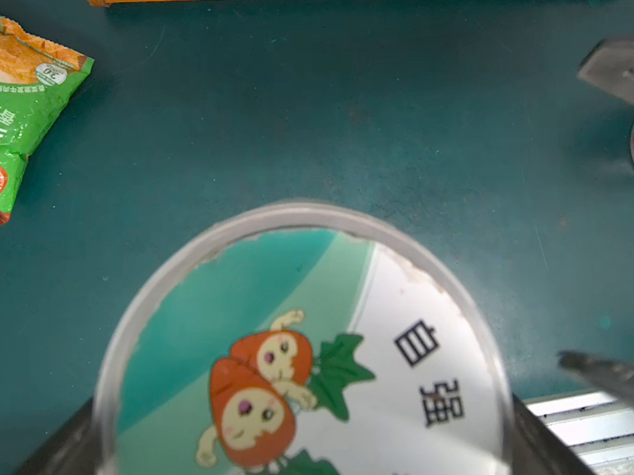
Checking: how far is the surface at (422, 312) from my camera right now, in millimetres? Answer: Looks like 72 millimetres.
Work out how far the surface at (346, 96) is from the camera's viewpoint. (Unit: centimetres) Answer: Roughly 34.2 centimetres.
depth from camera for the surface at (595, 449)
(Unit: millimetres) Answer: It's roughly 392 millimetres from the lens.
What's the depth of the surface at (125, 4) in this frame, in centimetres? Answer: The depth is 31.6 centimetres.
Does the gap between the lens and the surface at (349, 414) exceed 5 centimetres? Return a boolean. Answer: true
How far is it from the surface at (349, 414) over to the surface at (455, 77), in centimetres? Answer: approx 34.7 centimetres
